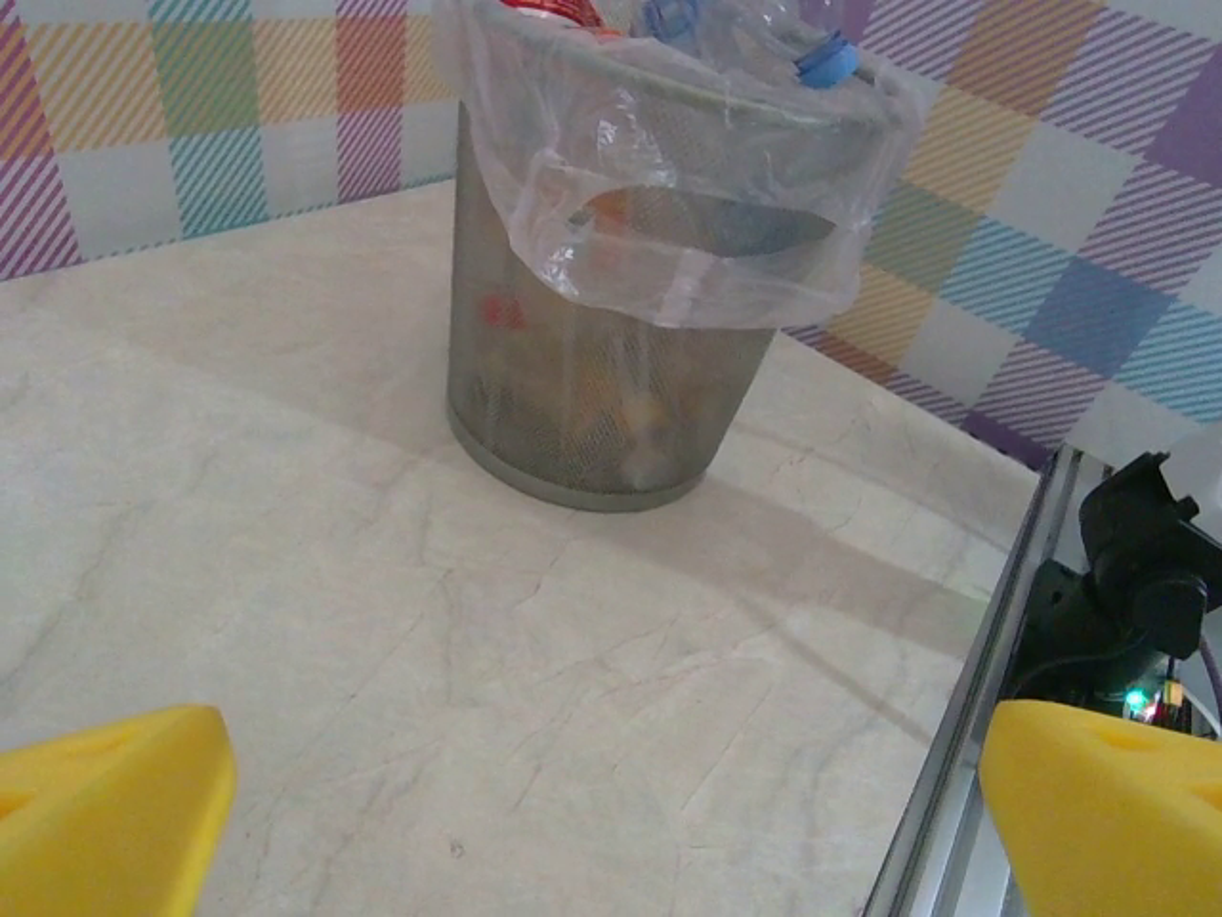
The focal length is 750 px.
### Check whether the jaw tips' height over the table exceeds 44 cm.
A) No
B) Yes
A

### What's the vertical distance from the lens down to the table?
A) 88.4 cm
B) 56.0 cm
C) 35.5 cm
C

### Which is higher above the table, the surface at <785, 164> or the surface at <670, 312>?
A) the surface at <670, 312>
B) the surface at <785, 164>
B

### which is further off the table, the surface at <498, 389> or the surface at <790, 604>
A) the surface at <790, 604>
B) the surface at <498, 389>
B

